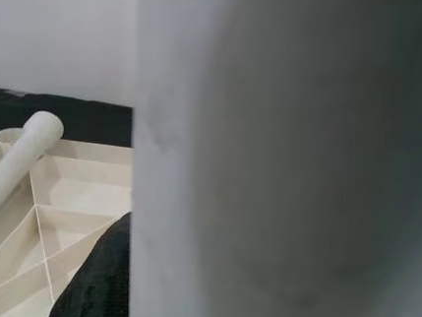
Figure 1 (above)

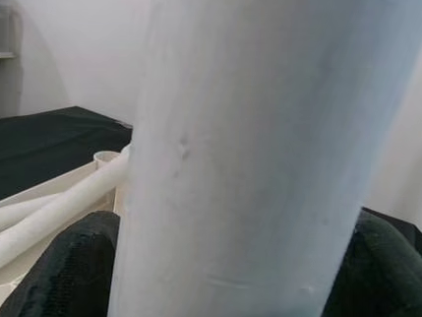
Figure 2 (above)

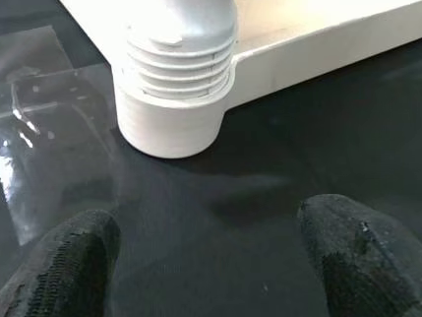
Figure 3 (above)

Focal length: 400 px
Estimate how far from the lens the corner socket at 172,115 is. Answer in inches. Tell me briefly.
Somewhere near 7.0 inches.
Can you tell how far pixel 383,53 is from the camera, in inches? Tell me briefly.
Around 12.1 inches.
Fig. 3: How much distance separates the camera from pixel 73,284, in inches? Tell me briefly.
2.7 inches from the camera.
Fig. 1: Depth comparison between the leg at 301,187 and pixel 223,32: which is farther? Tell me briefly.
Pixel 223,32, by depth.
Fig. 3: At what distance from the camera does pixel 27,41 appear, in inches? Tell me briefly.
The camera is 10.0 inches from pixel 27,41.
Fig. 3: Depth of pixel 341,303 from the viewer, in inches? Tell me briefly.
Pixel 341,303 sits about 3.1 inches away.
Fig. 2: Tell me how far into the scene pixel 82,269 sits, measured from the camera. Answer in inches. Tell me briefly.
2.7 inches from the camera.
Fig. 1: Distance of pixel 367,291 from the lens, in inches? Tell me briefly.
1.9 inches or so.
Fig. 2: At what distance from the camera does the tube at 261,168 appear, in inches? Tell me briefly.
Around 2.1 inches.
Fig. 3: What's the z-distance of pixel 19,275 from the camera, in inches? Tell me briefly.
That's 2.6 inches.
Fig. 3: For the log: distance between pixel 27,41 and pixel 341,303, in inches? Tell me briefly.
~9.9 inches
